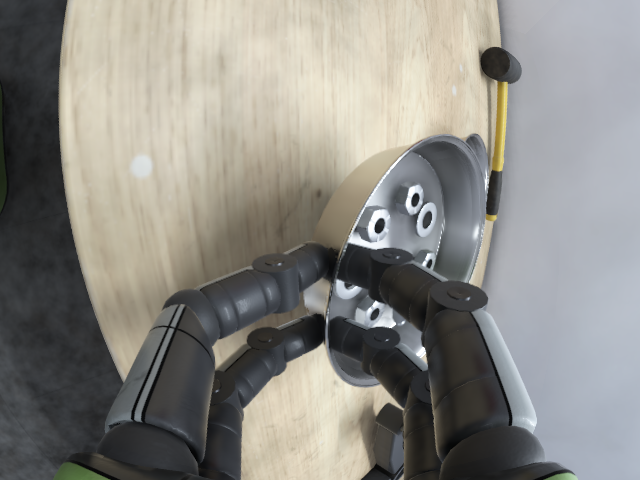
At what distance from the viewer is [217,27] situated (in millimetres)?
125

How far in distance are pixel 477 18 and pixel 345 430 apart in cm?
64.8

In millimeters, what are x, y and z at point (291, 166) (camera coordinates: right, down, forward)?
(-18, -45, 183)

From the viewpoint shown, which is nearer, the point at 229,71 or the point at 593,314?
the point at 229,71

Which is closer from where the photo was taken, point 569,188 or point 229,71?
point 229,71

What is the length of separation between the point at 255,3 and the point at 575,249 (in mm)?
684

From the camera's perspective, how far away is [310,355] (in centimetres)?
24.1

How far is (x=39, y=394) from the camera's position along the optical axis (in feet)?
2.168

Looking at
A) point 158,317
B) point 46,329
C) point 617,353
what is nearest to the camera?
point 158,317

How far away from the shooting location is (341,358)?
0.163 meters

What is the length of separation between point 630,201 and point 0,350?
172.2 centimetres

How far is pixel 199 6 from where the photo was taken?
4.48 inches

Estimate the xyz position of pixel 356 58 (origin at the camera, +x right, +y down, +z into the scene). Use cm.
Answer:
(2.7, -13.6, 19.9)

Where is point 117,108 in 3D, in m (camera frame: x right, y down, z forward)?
(-0.089, -0.058, 0.105)

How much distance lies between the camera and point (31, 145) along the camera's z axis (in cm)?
56.6

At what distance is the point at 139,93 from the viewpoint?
11.0 centimetres

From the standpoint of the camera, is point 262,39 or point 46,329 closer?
point 262,39

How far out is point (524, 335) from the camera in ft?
1.953

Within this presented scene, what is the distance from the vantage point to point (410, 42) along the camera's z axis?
0.243 metres

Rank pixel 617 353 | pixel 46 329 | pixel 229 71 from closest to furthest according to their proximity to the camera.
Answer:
pixel 229 71 < pixel 617 353 < pixel 46 329

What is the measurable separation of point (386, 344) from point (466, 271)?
12.9 cm

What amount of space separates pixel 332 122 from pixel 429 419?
183 millimetres

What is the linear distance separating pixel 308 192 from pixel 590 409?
2.838 feet
